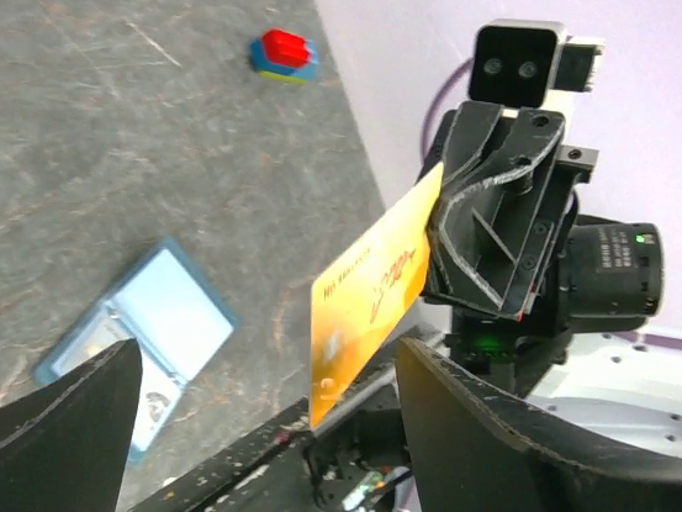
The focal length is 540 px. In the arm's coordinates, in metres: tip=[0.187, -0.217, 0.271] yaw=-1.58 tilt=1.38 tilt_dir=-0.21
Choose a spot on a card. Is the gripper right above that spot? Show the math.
Card: at (365, 290)
Spot straight below the gripper: (267, 353)
Offset right in the image ≈ 0.017 m
Offset up in the image ≈ 0.017 m
Image right, in the arm's axes = (cos(yaw), sin(yaw)) = (cos(-1.58), sin(-1.58)) = (-0.009, -1.000)
Image up, in the arm's axes = (-sin(yaw), cos(yaw)) = (1.000, -0.009)
Move = offset right × image right + offset up × image up = 0.017 × (-0.009, -1.000) + 0.017 × (1.000, -0.009) = (0.017, -0.017) m
Goal = tip + move = (0.187, -0.217) + (0.017, -0.017) = (0.204, -0.234) m
Length of the move = √(0.017² + (-0.017)²) = 0.024 m
Lined up (within 0.02 m)? 0.024 ≥ 0.02, so no
